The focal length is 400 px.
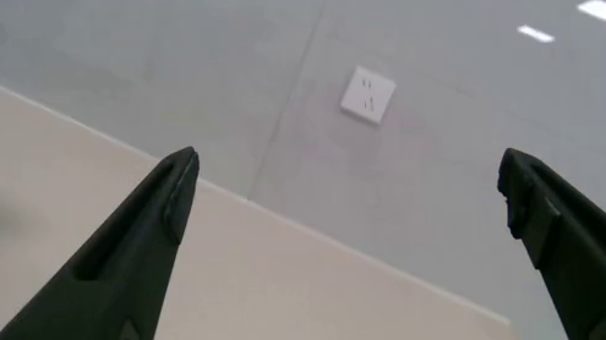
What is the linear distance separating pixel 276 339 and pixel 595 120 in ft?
2.252

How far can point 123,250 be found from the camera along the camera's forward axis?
83 millimetres

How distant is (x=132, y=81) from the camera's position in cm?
86.3

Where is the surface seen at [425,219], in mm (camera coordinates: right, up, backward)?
(255, -103, -822)

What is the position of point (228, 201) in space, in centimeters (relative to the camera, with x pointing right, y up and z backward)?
(-13.1, -5.5, -71.7)

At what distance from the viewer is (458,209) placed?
80.4 cm

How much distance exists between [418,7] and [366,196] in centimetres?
37.7

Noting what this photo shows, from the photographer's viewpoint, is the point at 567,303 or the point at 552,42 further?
the point at 552,42

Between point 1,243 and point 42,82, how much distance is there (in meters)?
0.569

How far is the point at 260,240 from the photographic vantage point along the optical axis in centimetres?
65.1

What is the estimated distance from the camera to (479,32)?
70.8cm

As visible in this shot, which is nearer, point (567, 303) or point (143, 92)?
point (567, 303)

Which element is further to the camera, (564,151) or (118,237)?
(564,151)

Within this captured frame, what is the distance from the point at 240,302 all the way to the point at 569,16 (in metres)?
0.717

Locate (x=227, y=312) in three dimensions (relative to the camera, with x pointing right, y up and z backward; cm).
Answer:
(-9.2, -17.5, -49.6)

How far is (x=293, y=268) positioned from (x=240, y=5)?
50.5 centimetres

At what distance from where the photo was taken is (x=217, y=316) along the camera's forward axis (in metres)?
0.484

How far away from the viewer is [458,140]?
0.768 meters

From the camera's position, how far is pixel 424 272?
0.853 m

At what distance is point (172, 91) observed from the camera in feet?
2.794

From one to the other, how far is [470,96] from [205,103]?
0.530 meters
